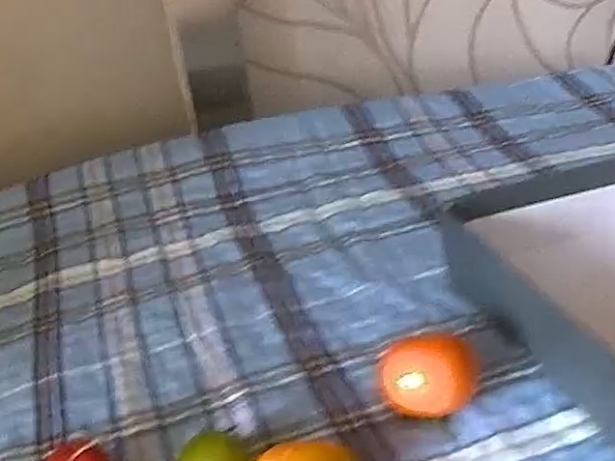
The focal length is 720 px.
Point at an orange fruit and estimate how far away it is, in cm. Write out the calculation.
Position in the image: (429, 373)
Edge pixels: (378, 375), (479, 375)
Apparent size = 479 - 378 = 101 px
Actual size ≈ 3.9 cm
Depth = focal length * actual size / apparent size = 720 * 3.9 / 101 = 27.8 cm
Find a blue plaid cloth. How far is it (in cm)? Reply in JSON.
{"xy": [150, 295], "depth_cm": 37.9}
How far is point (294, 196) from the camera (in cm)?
45.5
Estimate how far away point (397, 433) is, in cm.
28.5
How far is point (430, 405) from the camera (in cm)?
27.4
